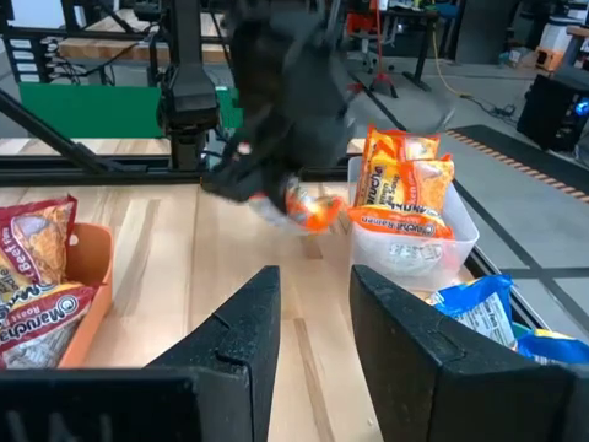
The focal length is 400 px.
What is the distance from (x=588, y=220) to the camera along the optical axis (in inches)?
88.24

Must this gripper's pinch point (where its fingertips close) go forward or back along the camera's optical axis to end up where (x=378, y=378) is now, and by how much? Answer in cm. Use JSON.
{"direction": "back", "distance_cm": 2.5}

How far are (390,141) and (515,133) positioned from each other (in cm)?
337.1

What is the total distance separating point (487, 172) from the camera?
2673 millimetres

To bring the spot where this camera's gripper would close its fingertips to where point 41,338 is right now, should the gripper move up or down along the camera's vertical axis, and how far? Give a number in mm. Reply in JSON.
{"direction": "down", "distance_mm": 72}

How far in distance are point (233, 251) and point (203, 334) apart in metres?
0.446

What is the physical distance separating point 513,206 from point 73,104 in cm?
227.6

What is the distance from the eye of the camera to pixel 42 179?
59.0 centimetres

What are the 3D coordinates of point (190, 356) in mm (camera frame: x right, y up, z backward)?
(-16, -21, -61)

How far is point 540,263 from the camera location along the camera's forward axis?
1.885 metres

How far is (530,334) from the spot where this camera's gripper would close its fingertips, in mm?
235

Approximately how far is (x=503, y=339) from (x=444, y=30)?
5.297 m

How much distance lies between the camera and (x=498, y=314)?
291mm

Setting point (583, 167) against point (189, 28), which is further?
point (583, 167)

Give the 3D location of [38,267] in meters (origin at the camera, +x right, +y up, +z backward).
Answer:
(-0.231, -0.042, -0.353)

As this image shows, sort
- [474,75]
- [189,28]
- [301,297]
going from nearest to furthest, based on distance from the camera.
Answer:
[301,297] → [189,28] → [474,75]

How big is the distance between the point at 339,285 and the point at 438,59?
17.226 feet

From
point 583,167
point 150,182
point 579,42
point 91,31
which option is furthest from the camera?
point 579,42

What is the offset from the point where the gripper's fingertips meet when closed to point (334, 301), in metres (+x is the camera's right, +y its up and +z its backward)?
(0.036, -0.072, -0.340)

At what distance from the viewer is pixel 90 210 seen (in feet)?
1.823

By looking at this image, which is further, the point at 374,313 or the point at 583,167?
the point at 583,167

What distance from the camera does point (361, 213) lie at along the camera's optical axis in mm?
446

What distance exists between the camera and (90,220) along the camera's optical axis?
21.21 inches

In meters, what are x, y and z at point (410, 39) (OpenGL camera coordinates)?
(1.279, 2.000, -4.408)

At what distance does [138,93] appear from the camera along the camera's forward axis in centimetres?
142.6

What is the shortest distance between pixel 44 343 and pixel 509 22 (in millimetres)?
5827

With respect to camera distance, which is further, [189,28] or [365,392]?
[189,28]
